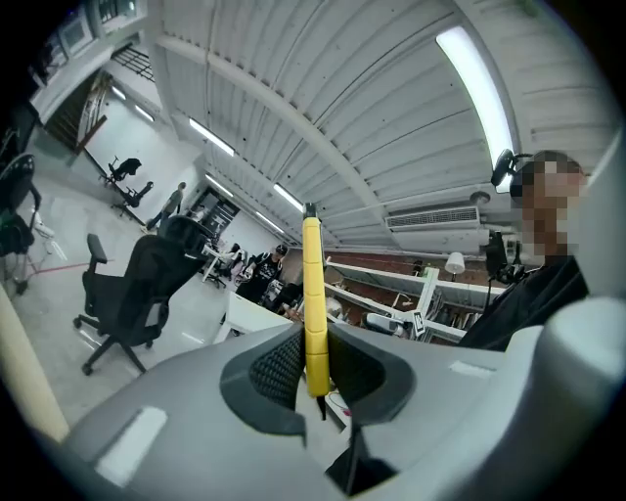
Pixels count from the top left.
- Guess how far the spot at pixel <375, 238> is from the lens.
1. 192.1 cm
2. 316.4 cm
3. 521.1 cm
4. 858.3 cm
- 2
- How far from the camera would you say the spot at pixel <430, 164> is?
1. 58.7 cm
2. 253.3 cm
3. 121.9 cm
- 3
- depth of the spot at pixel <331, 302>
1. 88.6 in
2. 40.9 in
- 1
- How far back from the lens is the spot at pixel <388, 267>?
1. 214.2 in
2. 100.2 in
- 2
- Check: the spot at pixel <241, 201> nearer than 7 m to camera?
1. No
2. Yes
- 2
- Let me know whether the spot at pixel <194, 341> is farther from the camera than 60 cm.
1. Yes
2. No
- 1
